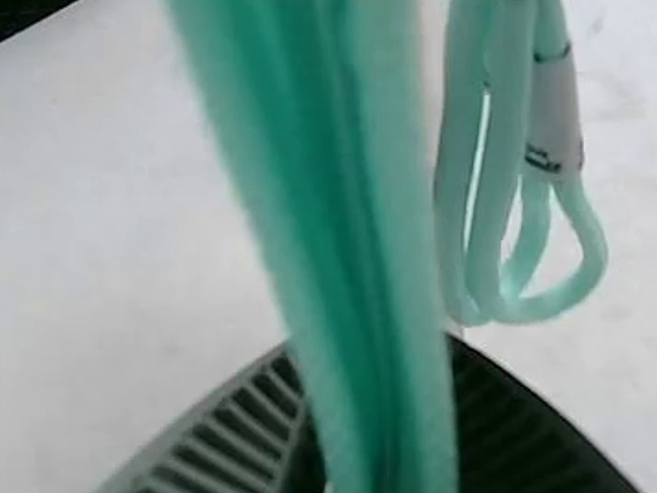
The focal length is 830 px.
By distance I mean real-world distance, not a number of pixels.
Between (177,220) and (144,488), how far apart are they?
24.7cm

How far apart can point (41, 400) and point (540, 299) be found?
0.590 ft

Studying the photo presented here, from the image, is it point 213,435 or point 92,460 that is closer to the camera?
point 213,435

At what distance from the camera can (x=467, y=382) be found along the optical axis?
0.114 m

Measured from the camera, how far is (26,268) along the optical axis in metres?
0.355

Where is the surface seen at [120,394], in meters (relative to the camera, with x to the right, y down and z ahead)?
(-0.071, 0.050, 0.298)

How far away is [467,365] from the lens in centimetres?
11.8

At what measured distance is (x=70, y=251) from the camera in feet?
1.150

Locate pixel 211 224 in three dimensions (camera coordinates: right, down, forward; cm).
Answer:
(-4.5, -0.9, 32.8)

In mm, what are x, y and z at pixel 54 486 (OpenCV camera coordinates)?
(-88, 77, 287)

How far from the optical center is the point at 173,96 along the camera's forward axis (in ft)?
1.262

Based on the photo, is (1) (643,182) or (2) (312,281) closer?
(2) (312,281)

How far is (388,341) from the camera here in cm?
10.3

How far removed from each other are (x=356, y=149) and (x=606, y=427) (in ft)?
0.535

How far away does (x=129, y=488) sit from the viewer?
0.313ft

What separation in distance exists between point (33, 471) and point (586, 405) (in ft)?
0.600

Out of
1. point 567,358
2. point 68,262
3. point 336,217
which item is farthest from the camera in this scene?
point 68,262

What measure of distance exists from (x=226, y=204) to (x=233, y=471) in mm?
240

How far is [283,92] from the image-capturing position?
9.0cm

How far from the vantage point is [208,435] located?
0.103 m

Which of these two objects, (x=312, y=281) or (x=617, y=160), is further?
(x=617, y=160)

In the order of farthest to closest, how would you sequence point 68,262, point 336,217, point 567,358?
point 68,262, point 567,358, point 336,217
